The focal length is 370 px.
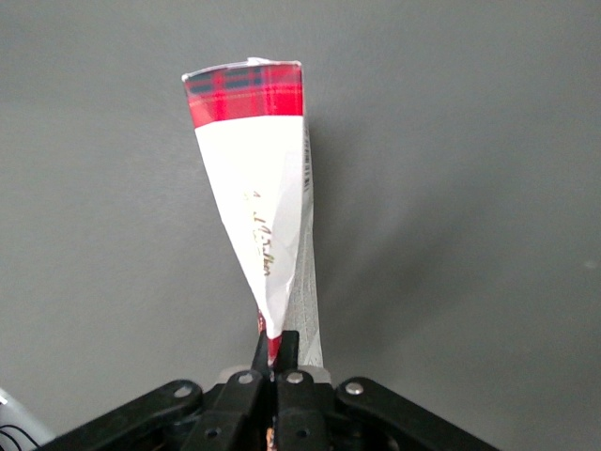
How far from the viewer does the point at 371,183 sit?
27.5 centimetres

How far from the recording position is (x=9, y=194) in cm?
27.1

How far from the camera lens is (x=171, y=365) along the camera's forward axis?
293 millimetres

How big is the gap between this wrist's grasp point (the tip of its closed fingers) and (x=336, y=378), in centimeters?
15.6

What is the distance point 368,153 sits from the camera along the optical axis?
27.1 centimetres

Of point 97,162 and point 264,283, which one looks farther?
point 97,162

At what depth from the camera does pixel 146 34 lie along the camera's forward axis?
0.256m

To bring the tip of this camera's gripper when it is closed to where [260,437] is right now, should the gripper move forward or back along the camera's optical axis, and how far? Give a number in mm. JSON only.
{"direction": "back", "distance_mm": 51}

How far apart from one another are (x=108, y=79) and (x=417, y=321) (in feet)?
0.973

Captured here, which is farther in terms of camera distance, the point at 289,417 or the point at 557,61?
the point at 557,61

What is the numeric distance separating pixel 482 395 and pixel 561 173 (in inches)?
7.44

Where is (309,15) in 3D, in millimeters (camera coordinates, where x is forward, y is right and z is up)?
(256, 4, 152)

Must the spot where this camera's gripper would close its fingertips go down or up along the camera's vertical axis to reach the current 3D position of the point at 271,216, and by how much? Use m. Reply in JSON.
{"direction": "up", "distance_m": 0.057}

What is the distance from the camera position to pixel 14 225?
0.901 feet

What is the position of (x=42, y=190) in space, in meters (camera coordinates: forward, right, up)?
(0.271, -0.195, 0.030)

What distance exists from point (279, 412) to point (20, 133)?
29.0 centimetres

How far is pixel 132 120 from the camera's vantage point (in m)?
0.265

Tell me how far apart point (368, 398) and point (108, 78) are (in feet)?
0.896

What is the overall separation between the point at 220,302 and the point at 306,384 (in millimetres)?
186

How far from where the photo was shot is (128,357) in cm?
29.1

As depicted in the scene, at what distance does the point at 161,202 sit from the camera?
10.80 inches

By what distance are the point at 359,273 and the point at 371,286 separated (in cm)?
1.4

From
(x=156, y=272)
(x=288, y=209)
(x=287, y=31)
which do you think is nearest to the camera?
(x=288, y=209)

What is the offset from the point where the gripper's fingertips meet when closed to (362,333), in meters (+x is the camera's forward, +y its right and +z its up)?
(0.129, 0.059, -0.030)

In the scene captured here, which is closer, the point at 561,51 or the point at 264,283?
the point at 264,283

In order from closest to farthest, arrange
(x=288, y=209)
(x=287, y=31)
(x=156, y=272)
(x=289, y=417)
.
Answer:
(x=289, y=417)
(x=288, y=209)
(x=287, y=31)
(x=156, y=272)

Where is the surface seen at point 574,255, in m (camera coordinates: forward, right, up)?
(0.286, 0.214, -0.019)
